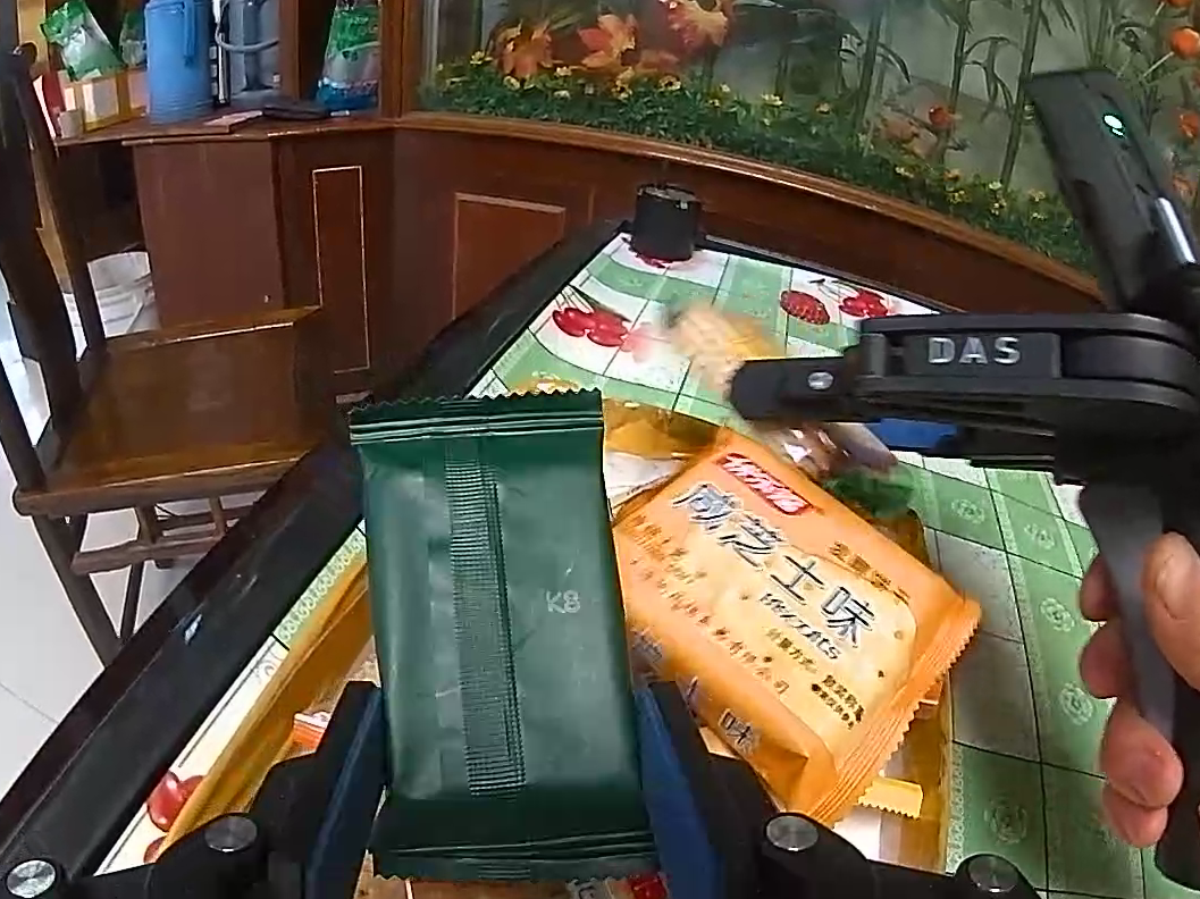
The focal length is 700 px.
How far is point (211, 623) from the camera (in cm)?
23.4
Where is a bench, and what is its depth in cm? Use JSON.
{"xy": [1033, 591], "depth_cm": 28.3}
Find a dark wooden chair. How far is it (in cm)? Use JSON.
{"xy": [91, 364], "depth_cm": 90.7}
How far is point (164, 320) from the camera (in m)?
1.511
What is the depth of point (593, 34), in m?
1.058
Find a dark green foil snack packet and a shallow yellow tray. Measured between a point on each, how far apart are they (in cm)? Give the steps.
Dark green foil snack packet: at (494, 614), depth: about 11.8 cm
Shallow yellow tray: at (891, 796), depth: about 17.1 cm
Offset in the image plane: about 13.1 cm
Depth offset = 17.1 - 11.8 = 5.3 cm
Straight-line distance = sqrt(offset in the image plane^2 + depth offset^2) = sqrt(13.1^2 + 5.3^2) = 14.1 cm
